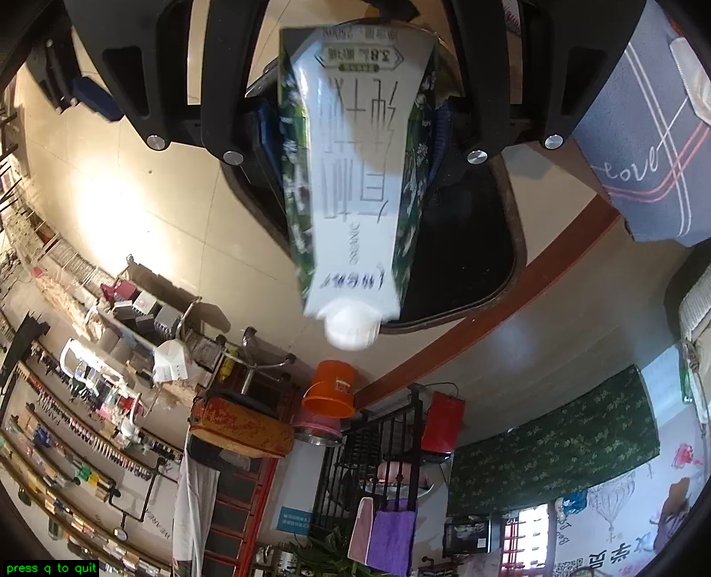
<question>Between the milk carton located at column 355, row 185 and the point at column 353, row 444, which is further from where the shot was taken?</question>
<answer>The point at column 353, row 444.</answer>
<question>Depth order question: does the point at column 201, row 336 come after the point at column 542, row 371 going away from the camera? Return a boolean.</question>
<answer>True</answer>
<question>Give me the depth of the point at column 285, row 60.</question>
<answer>5.9 centimetres.</answer>
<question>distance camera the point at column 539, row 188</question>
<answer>70.4 centimetres.</answer>
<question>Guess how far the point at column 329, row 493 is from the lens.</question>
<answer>149.9 centimetres.</answer>
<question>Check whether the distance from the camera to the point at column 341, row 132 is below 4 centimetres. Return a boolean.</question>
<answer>False</answer>
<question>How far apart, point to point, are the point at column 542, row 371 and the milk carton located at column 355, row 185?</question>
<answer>154.0 centimetres.</answer>
